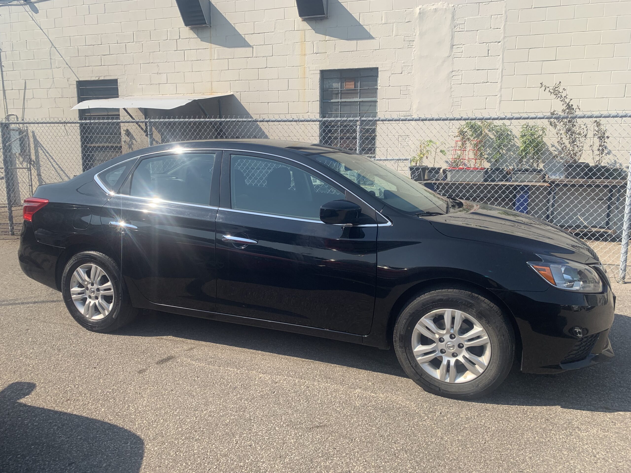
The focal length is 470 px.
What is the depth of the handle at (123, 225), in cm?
346.5
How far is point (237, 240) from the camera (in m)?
3.098
